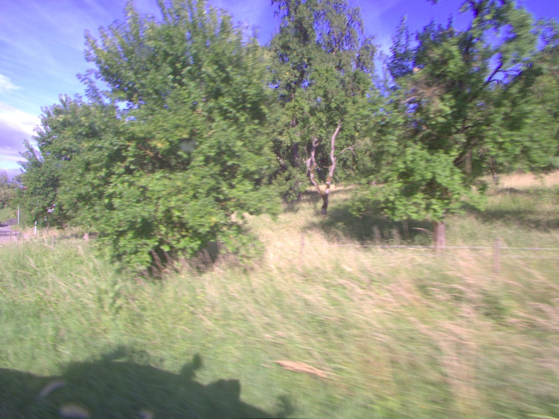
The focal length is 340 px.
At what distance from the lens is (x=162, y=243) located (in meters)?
7.73

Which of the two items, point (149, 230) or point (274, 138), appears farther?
point (274, 138)

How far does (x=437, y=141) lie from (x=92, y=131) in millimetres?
8884

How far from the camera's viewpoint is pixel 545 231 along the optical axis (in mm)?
12105

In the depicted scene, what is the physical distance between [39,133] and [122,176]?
14.0 metres

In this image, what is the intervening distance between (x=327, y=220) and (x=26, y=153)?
15429 millimetres

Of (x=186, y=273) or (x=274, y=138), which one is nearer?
(x=186, y=273)

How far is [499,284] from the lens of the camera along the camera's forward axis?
4980 mm

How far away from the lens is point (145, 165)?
852 cm

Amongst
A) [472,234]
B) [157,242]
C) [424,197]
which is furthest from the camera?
[472,234]

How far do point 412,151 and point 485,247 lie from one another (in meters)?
3.37

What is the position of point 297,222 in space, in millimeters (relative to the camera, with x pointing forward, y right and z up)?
(18162, 953, -646)

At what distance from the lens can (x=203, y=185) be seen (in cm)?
653

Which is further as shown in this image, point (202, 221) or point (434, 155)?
point (434, 155)

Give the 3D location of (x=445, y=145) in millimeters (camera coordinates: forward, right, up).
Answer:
(9847, 4674, 1742)

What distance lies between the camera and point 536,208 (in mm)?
15829

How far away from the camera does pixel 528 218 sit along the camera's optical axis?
14.5 m

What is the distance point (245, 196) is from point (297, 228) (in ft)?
31.0

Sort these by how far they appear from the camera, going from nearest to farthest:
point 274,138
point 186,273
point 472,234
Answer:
point 186,273
point 274,138
point 472,234

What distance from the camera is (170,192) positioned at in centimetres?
677

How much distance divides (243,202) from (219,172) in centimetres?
154

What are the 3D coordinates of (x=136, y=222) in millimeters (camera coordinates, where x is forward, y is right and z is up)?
(6031, -2546, -227)

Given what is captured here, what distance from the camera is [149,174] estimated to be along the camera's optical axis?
7.79m
